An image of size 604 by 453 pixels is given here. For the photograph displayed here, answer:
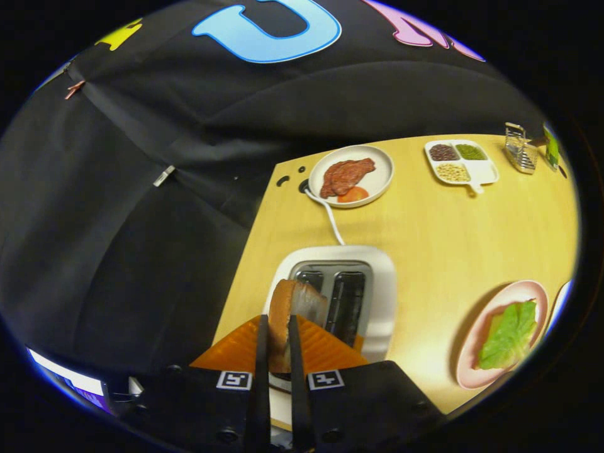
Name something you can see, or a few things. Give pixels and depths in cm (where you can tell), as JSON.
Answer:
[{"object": "small metal rack", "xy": [521, 151]}, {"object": "white toaster", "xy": [384, 296], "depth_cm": 14.7}, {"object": "white plate", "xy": [382, 165], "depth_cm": 43.4}, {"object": "pink plate", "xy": [503, 296]}]

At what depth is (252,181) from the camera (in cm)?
77.8

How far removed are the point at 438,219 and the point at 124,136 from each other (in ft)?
3.350

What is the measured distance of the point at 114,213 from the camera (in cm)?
47.9

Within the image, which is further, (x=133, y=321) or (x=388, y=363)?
(x=133, y=321)

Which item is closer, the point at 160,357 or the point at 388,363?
the point at 388,363

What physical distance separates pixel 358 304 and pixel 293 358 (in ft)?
0.286

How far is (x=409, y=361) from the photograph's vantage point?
0.203 metres

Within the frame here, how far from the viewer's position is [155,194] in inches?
24.55

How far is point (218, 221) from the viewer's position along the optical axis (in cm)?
85.0

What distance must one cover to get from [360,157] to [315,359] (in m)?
0.501

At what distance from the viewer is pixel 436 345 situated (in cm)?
19.9

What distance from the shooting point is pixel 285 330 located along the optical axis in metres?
0.116

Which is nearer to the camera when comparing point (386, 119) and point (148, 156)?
point (386, 119)

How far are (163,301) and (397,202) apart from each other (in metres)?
0.790

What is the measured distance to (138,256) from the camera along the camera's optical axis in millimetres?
531

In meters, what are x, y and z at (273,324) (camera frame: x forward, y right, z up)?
(0.119, -0.017, -0.074)

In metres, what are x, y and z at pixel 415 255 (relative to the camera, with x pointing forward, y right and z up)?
(0.302, 0.189, -0.053)
